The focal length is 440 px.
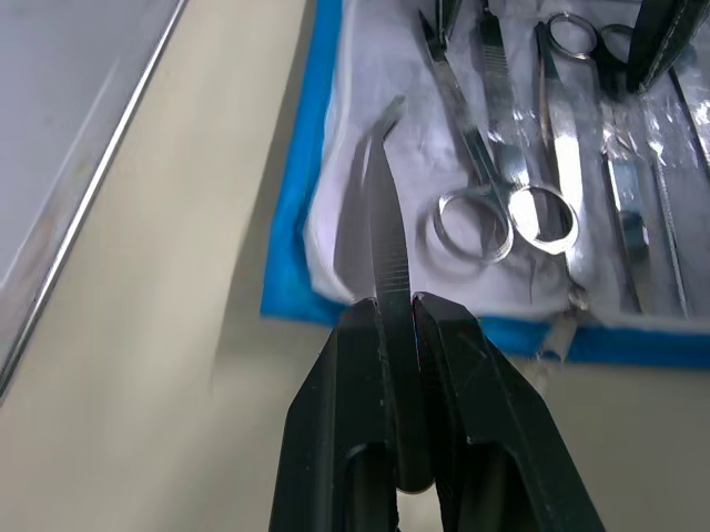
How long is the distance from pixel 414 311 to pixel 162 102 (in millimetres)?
127

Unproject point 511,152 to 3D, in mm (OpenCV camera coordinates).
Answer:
(53, -38, 146)

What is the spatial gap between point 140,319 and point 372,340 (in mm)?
84

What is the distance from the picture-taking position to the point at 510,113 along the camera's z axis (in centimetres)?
15.4

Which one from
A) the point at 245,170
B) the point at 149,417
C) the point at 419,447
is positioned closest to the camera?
the point at 419,447

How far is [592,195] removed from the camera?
0.142 metres

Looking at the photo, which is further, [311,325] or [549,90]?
[549,90]

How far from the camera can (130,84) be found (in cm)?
16.2

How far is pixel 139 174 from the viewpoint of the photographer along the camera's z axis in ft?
0.480

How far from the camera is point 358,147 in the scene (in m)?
0.139

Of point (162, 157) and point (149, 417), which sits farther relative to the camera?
point (162, 157)

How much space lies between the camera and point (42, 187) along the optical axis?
142mm

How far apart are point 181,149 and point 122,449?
9.6 centimetres

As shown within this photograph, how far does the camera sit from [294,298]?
117mm

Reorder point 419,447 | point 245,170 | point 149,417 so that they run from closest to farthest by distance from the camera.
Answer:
point 419,447 < point 149,417 < point 245,170

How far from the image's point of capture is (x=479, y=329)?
7.6 centimetres

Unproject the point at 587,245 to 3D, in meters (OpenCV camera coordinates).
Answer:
(0.072, -0.006, 0.134)

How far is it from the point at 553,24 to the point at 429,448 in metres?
0.176

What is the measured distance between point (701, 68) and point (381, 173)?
143 mm

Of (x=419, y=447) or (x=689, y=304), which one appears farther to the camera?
(x=689, y=304)

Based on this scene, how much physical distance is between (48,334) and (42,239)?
3.2cm

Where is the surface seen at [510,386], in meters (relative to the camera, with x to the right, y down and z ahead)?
(0.024, 0.018, 0.065)

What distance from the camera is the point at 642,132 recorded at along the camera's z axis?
155 mm
